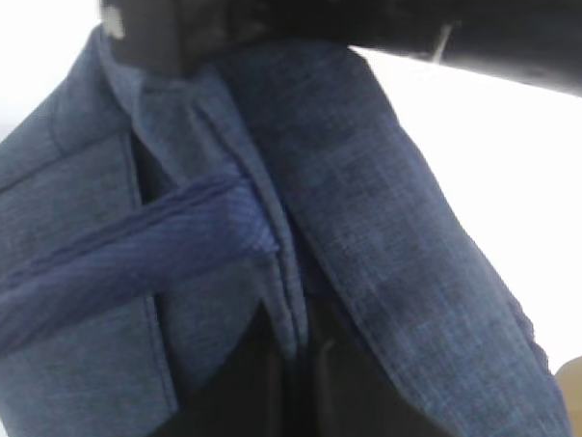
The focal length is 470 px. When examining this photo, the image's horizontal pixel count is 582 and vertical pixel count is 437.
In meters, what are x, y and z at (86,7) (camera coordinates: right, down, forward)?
(-0.116, -0.119, 0.265)

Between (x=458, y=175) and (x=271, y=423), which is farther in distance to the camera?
(x=458, y=175)

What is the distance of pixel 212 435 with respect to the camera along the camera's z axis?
0.064m

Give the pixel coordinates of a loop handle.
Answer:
[122,259]

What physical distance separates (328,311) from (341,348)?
1.6 cm

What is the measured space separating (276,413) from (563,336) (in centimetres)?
40.4

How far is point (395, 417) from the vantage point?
70 mm

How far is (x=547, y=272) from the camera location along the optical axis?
40.1cm

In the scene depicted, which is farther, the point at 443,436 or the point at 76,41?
the point at 76,41

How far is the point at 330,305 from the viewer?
0.107 m

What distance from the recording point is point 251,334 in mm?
97

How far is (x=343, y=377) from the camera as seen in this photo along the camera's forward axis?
0.265 feet

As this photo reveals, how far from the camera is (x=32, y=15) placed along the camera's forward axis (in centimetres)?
25.4

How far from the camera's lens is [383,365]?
104 mm

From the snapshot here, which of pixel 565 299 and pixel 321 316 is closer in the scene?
pixel 321 316

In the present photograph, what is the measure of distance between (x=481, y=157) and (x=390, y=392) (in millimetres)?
341

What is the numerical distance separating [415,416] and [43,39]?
0.888ft

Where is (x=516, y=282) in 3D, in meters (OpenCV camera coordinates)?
(0.180, 0.050, 0.384)
